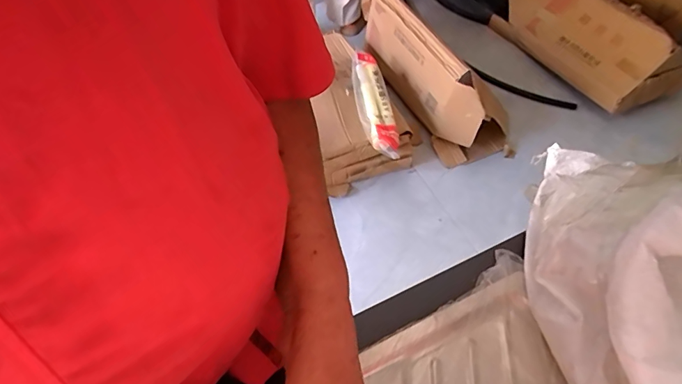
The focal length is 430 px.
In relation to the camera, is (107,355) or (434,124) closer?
(107,355)

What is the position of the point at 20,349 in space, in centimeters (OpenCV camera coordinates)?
(-12.5, 6.1, 17.0)

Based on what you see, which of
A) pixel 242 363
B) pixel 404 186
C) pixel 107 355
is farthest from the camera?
pixel 404 186

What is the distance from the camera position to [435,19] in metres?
2.50

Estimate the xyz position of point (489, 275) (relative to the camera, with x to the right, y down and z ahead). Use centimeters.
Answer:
(15.5, 8.7, 45.2)

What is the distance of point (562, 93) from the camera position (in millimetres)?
2002

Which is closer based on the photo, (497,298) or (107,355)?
(107,355)

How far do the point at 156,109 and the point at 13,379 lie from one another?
12.1cm

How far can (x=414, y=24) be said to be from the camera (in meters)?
1.69

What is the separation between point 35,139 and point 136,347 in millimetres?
106

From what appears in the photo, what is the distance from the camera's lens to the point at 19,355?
0.557ft

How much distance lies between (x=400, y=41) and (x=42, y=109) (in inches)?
70.09

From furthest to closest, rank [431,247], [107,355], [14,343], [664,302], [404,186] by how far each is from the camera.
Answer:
[404,186] → [431,247] → [664,302] → [107,355] → [14,343]

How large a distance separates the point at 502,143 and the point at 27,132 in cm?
171.9

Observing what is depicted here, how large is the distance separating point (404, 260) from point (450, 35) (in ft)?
5.01

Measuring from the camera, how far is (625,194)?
373 millimetres

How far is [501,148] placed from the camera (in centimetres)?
173.3

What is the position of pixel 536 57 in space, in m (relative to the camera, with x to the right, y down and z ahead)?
(0.968, -0.667, 2.128)

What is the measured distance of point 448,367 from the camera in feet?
1.33

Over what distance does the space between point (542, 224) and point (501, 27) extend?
7.001ft

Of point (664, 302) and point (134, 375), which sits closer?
point (134, 375)

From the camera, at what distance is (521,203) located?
1537mm

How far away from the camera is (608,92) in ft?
6.15
